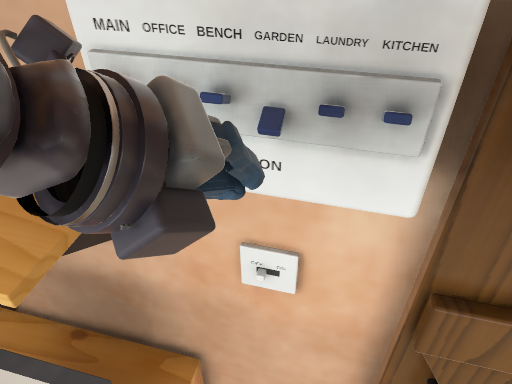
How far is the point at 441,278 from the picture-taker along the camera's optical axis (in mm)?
403

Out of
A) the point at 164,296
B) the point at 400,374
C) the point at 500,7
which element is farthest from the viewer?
the point at 164,296

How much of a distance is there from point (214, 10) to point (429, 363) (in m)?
0.46

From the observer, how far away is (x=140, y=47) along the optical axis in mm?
300

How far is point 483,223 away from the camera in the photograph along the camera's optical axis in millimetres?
348

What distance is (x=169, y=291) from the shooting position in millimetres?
668

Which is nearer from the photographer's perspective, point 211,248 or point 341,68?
point 341,68

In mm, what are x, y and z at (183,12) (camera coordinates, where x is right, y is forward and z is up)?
(-52, 274, 129)

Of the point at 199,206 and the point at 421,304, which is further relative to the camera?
the point at 421,304

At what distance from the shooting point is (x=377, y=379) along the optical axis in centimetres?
58.7

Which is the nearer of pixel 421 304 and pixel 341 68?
pixel 341 68

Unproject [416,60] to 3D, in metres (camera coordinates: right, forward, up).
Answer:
(0.107, 0.254, 0.088)

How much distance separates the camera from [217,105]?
0.31m

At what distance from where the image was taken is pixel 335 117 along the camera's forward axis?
26.3 centimetres

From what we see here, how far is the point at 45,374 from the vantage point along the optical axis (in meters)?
0.51

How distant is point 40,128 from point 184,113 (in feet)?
0.20

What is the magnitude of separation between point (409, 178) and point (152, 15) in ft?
0.77

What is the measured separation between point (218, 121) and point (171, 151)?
0.04 meters

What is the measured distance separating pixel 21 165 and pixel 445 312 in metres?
0.41

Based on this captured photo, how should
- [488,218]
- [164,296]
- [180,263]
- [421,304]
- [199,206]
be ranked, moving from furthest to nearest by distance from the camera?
[164,296] → [180,263] → [421,304] → [488,218] → [199,206]

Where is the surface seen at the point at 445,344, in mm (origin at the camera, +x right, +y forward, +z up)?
(214, 431, -172)

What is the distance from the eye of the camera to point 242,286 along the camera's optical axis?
603 millimetres

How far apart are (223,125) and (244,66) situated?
4.14 inches
